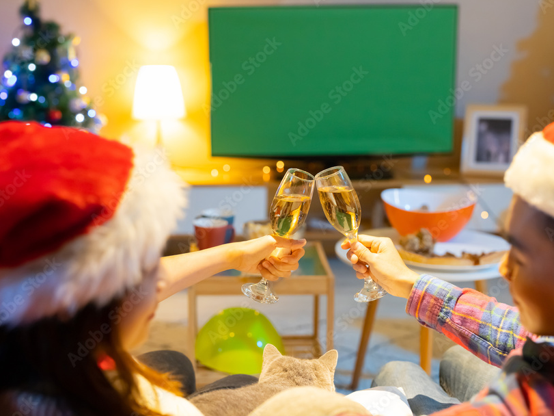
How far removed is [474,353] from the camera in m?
1.15

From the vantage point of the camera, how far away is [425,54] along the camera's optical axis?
3793mm

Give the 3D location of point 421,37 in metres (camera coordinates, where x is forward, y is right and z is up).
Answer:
(3.77, 0.97, 1.14)

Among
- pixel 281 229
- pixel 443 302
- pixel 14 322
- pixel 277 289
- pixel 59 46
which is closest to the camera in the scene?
pixel 14 322

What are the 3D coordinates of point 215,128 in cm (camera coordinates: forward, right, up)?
(384, -42, 54)

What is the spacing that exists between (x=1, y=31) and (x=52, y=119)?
96 centimetres

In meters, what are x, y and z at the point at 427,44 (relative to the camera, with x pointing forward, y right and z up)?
(3.78, 1.02, 1.10)

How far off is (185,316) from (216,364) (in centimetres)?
103

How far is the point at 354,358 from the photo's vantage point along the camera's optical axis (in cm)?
245

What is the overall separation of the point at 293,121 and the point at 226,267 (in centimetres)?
253

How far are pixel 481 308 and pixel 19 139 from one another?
35.3 inches

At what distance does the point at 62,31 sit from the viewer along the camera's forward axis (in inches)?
153

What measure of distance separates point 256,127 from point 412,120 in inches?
42.6

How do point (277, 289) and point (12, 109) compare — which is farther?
point (12, 109)

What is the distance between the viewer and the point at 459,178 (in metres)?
3.95

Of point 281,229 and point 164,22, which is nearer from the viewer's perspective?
point 281,229

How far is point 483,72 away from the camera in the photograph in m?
4.10

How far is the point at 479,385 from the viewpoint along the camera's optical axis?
1.16 m

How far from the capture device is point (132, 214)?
0.72 metres

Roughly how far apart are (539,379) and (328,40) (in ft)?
10.9

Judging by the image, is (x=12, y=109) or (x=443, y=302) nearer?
(x=443, y=302)

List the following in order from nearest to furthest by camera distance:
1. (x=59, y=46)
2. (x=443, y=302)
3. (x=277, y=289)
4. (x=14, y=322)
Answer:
(x=14, y=322) < (x=443, y=302) < (x=277, y=289) < (x=59, y=46)

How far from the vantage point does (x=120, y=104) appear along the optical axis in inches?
160
